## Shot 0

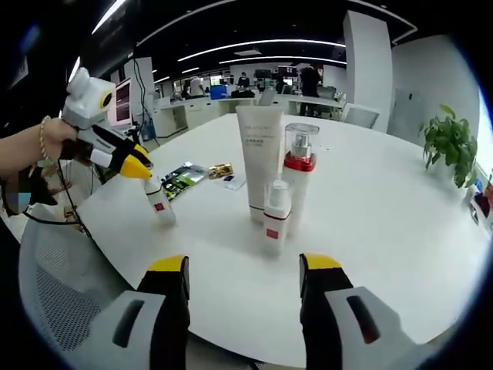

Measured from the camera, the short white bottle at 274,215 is 0.176 m away.
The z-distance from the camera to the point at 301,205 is 0.212 m.
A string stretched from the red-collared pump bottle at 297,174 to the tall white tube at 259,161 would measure 0.056 m.
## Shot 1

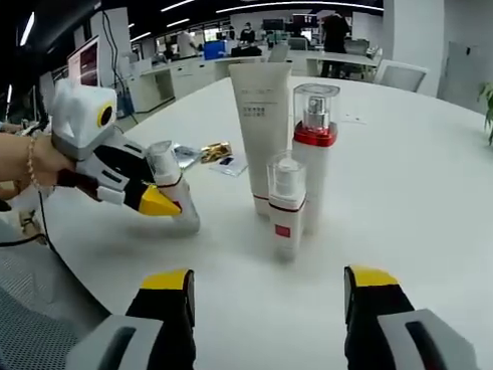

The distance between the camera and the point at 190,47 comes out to 3.756 m.
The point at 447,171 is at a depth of 0.290 m.
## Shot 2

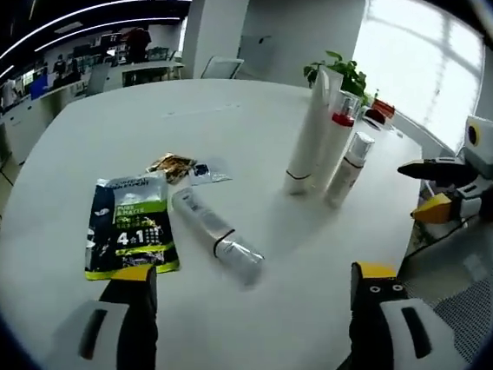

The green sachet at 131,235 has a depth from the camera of 0.175 m.
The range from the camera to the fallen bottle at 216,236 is 0.171 m.
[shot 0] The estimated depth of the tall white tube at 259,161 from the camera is 0.217 m.
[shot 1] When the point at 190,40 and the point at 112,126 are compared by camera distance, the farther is the point at 190,40.
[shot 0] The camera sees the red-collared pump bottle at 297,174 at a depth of 0.189 m.
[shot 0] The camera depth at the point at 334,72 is 4.144 m.
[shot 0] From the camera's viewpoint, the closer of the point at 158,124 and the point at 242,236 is the point at 242,236.
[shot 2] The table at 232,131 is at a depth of 0.418 m.
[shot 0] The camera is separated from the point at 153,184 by 0.230 m.
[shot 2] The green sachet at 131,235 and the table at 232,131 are 0.321 m apart.
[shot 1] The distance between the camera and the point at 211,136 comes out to 0.504 m.
